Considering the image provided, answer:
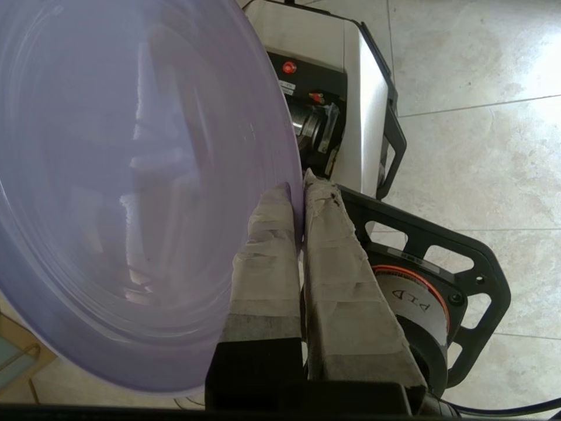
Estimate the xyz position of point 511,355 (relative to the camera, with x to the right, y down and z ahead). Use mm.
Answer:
(674, 423, 1115)

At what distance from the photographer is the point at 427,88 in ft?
3.168

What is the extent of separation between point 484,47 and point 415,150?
282 mm

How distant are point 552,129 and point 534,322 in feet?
1.735

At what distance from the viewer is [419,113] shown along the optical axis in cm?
99.3

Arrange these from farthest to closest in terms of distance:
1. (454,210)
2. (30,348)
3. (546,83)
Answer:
(30,348)
(454,210)
(546,83)

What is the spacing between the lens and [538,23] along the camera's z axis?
2.748 ft

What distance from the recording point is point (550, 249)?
0.980 metres

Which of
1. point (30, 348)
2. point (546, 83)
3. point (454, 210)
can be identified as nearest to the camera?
point (546, 83)

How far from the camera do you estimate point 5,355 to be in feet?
6.443

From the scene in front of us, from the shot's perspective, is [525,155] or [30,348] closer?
[525,155]

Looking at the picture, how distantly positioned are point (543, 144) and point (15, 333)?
2.627m

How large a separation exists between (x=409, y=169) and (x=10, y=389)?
7.152ft

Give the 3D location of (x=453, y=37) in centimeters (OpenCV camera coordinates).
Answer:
(41.1, -41.0, 90.6)

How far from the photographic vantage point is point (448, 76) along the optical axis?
3.077 feet

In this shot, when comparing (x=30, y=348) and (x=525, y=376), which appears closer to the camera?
(x=525, y=376)

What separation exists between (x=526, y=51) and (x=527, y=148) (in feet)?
0.728

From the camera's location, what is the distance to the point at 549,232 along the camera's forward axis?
3.176 ft

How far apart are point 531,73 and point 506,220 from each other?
360mm

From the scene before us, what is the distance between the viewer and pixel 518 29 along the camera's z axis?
855 millimetres

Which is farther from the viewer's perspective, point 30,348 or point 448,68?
point 30,348

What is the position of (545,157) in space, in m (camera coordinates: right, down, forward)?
(0.633, -0.126, 0.917)

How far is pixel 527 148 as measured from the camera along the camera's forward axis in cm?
92.5
